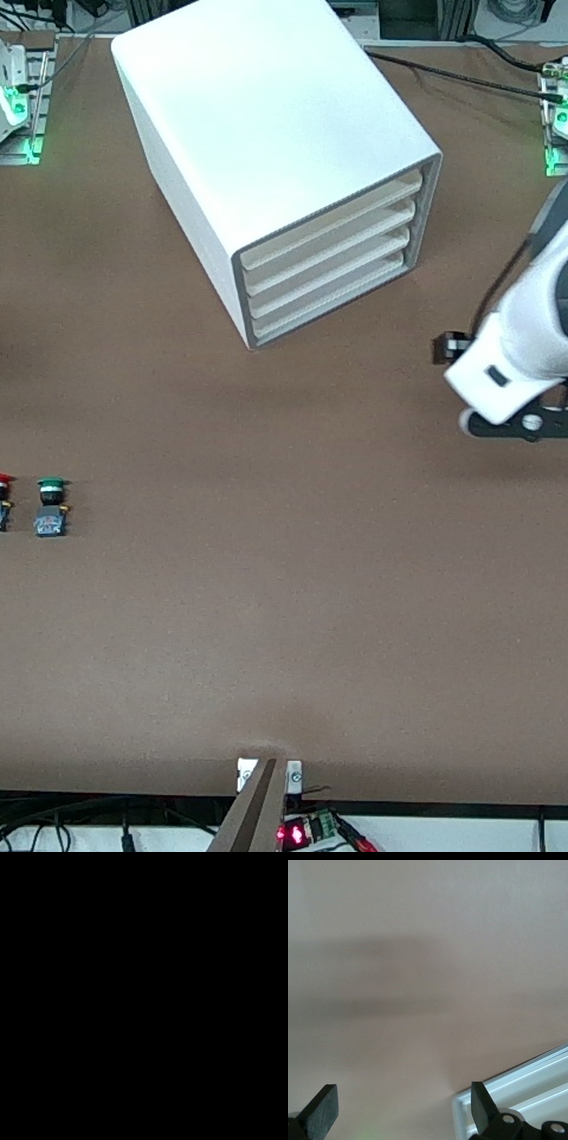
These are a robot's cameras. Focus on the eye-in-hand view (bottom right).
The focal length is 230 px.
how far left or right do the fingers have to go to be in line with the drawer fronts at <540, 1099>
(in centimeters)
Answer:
right by 21
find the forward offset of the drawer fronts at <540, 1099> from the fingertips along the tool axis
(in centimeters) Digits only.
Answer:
20
